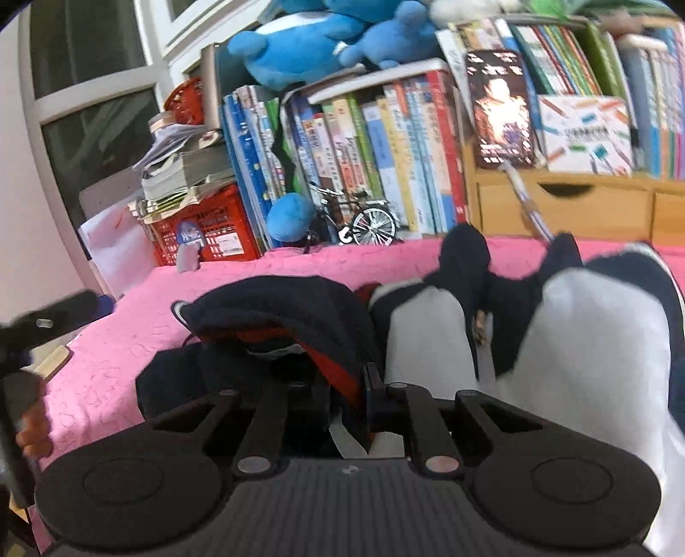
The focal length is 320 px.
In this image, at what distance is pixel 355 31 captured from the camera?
34.9cm

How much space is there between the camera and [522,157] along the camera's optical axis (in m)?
0.339

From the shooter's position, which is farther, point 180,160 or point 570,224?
point 180,160

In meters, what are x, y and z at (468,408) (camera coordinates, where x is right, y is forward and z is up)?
(0.032, 0.079, -0.031)

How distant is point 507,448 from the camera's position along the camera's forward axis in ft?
0.190

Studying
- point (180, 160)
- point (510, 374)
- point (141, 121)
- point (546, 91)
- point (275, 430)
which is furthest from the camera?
point (141, 121)

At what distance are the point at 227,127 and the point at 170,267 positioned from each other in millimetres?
386

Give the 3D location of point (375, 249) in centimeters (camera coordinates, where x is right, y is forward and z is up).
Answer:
(3.7, 44.5, 6.2)

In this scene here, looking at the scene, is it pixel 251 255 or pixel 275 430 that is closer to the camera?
pixel 275 430

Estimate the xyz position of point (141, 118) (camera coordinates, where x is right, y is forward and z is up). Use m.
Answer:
(-0.580, 0.663, 0.488)

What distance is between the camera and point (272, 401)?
84 millimetres

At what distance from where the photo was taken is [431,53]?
1.137 ft

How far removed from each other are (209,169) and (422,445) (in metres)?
0.560

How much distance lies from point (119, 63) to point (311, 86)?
70.7 cm

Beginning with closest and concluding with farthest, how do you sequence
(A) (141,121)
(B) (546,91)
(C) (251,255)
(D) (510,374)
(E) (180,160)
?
(D) (510,374), (B) (546,91), (E) (180,160), (C) (251,255), (A) (141,121)

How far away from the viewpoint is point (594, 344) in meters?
0.126

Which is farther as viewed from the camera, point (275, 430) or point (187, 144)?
point (187, 144)

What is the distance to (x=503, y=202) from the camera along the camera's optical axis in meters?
0.355

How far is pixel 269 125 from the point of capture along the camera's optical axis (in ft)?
1.465

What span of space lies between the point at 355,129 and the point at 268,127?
0.138 meters

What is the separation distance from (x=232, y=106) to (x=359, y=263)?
1.082 feet

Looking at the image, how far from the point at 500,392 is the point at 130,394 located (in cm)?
38.0

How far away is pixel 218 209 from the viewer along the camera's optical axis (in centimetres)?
54.4
